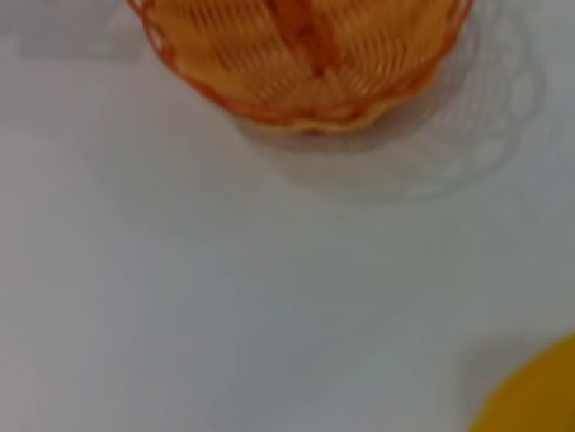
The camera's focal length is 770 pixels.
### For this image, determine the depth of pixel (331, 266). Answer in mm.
263 millimetres

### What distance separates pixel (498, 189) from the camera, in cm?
26.7 centimetres

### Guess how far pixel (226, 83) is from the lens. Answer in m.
0.291 metres

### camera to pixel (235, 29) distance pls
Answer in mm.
315 millimetres

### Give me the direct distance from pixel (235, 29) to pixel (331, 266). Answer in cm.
11.2 centimetres

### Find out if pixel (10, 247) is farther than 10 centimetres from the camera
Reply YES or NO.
YES

